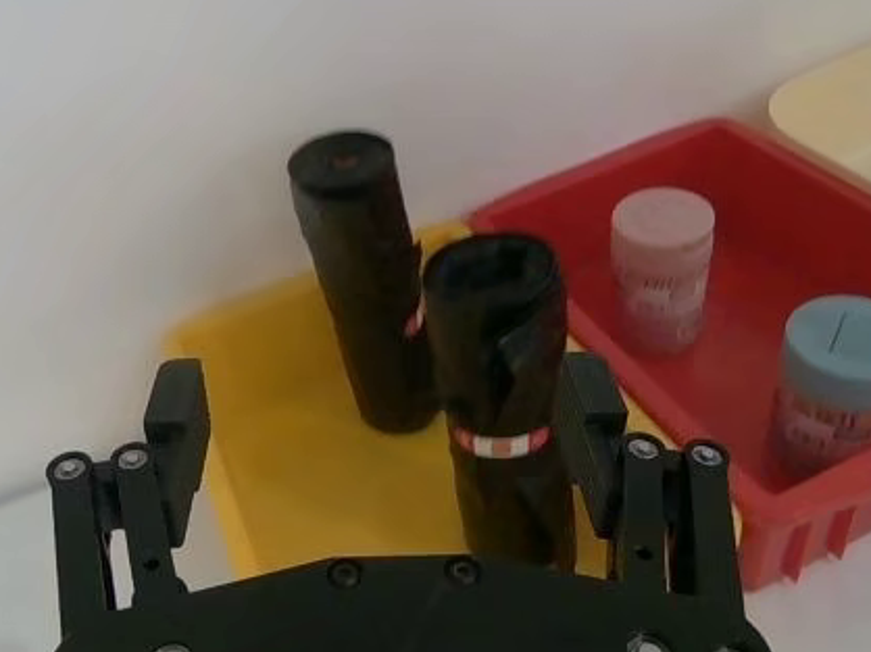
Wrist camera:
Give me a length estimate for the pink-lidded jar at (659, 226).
8.9 cm.
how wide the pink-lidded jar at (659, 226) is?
4.6 cm.
